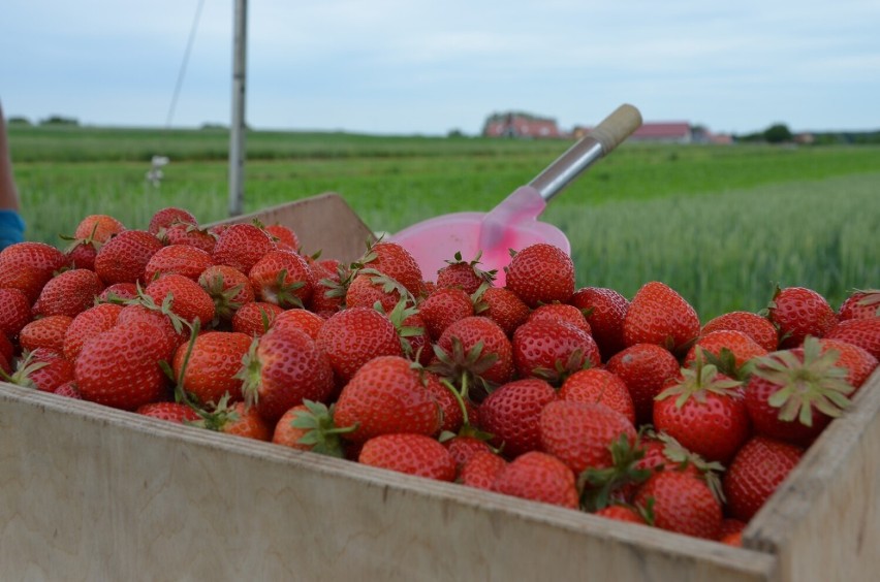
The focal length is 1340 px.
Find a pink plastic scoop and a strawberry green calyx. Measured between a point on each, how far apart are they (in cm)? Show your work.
Pink plastic scoop: pixel (513, 209), depth ~ 87.6 cm
Strawberry green calyx: pixel (806, 382), depth ~ 53.2 cm
Offset in the image plane ~ 13.3 cm
Depth offset = 87.6 - 53.2 = 34.4 cm
Distance = sqrt(offset in the image plane**2 + depth offset**2) = sqrt(13.3**2 + 34.4**2) = 36.9 cm
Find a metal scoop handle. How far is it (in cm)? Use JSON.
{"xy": [587, 151], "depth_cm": 87.6}
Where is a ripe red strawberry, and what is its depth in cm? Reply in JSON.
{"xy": [703, 412], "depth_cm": 53.8}
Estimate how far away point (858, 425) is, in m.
0.520
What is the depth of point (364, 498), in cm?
50.6
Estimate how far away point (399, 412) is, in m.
0.536
